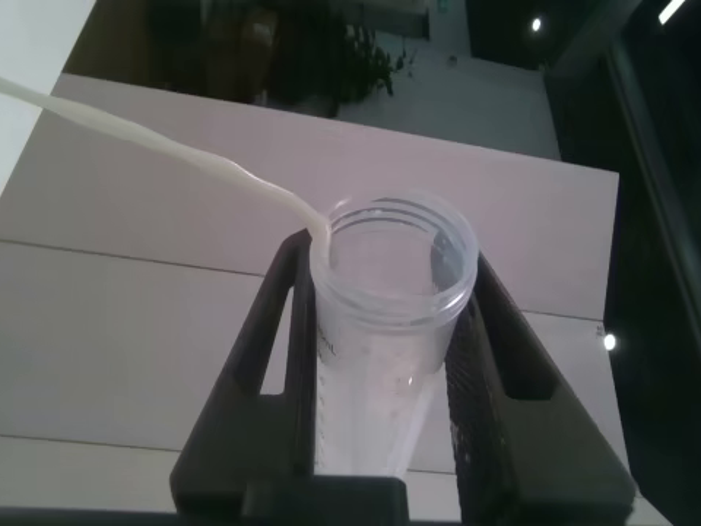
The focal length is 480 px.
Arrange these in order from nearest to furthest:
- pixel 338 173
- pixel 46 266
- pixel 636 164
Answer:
pixel 46 266
pixel 338 173
pixel 636 164

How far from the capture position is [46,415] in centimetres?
88.9

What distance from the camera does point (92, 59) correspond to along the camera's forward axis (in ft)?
7.905

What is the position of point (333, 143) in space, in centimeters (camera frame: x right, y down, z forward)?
(-4.2, -29.0, 115.8)

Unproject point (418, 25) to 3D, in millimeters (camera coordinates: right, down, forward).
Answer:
(528, -1853, 3721)

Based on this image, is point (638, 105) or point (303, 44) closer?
point (638, 105)

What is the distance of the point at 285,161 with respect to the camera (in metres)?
1.127

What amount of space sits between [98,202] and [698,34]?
353.4 cm

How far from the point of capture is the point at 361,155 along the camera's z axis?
1167 mm

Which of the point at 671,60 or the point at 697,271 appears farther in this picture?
the point at 671,60

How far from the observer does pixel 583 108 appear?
139.52 inches

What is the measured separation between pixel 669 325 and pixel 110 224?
2.551 metres

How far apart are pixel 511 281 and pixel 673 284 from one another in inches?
68.62

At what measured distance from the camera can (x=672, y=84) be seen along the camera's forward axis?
304.8 cm

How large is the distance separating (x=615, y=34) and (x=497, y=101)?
90.2 centimetres

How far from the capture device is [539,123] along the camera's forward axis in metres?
3.754

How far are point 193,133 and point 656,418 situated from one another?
2.442 meters

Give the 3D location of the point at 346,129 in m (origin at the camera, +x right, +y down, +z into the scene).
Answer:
(-0.010, -0.328, 1.171)

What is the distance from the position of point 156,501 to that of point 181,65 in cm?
310.9

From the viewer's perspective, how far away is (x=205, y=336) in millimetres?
1001

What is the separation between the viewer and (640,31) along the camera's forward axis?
3408mm

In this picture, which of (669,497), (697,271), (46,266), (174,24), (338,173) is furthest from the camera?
(174,24)
